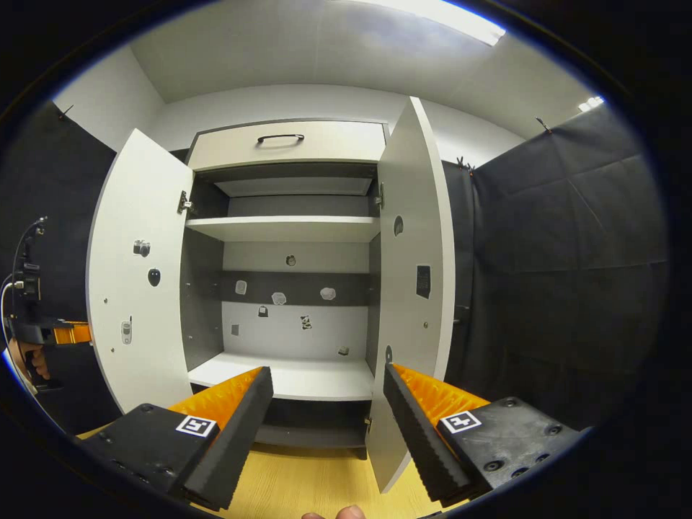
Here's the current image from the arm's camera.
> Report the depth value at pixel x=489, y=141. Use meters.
1.453 m.
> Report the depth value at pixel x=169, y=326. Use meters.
0.428 m.
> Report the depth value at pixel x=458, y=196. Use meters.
1.209 m.
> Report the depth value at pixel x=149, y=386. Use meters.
0.298 m.
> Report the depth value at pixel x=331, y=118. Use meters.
0.531 m.
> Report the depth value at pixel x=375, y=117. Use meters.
1.305 m.
